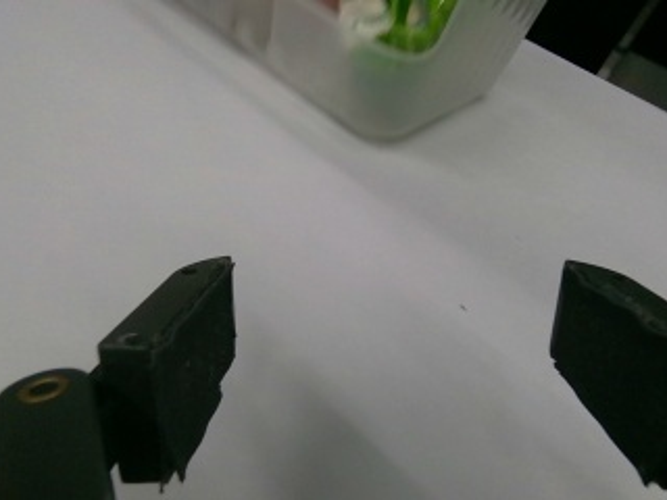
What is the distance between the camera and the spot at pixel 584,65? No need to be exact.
140 centimeters.
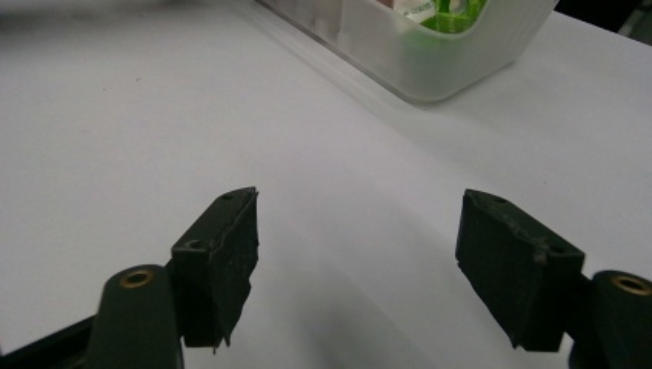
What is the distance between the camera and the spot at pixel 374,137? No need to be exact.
20 centimeters.
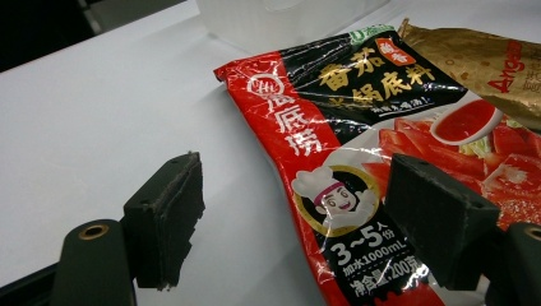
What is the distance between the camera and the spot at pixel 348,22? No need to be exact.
30 centimeters.
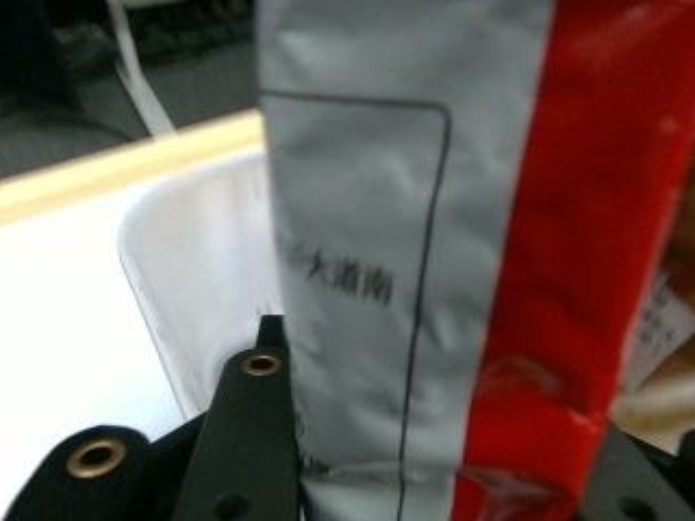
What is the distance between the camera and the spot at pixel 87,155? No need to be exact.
123 centimeters.
